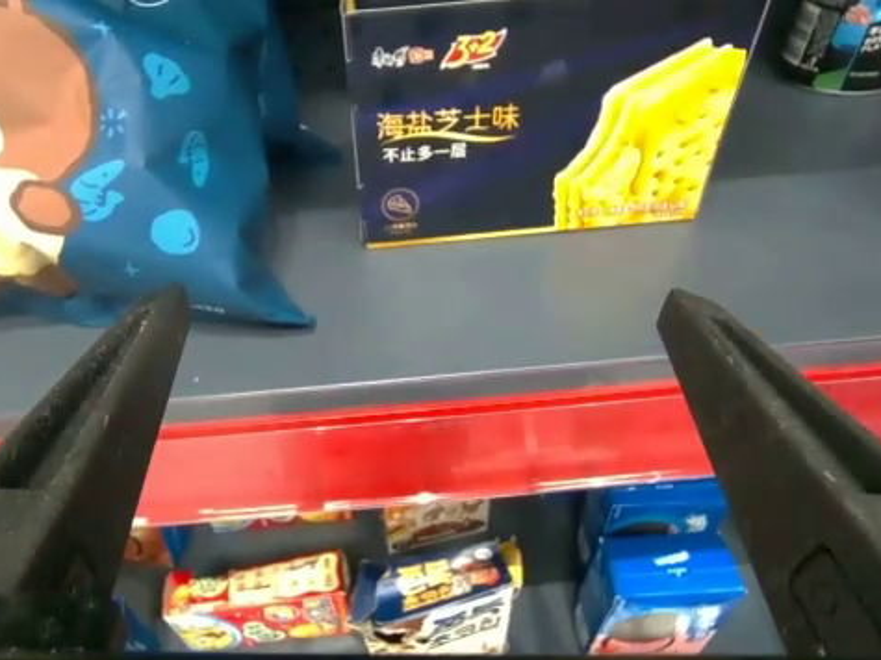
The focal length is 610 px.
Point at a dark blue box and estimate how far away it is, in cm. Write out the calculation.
Position in the image: (553, 121)
Opposite edges: (351, 124), (726, 124)
Span in pixels = 726 - 351 = 375 px
Real span ~ 16.5 cm
Distance = focal length * real span / span in pixels = 610 * 16.5 / 375 = 26.8 cm
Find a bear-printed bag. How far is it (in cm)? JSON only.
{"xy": [26, 158], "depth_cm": 22.0}
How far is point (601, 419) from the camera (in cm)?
23.4
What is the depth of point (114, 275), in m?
0.237
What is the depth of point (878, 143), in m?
0.349
